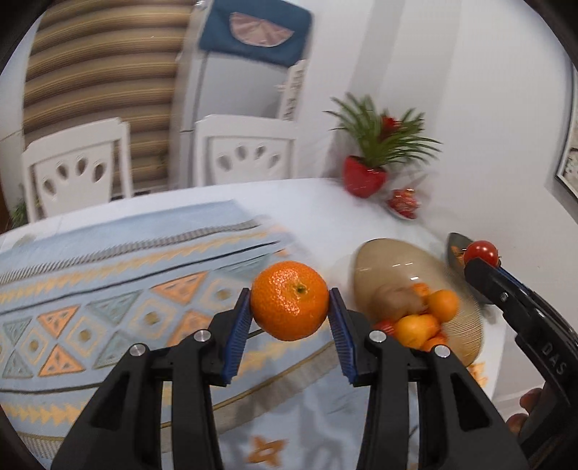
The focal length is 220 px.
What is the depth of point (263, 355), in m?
0.231
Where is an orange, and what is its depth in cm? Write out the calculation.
Location: (289, 296)
Edges: (256, 277), (321, 323)
Span in the image = sqrt((321 - 256)^2 + (323 - 277)^2) = 80 px
Physical span: about 4.1 cm
Distance = focal length * physical span / span in the image = 220 * 4.1 / 80 = 11.3 cm
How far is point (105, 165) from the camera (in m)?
0.435
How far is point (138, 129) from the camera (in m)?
1.183
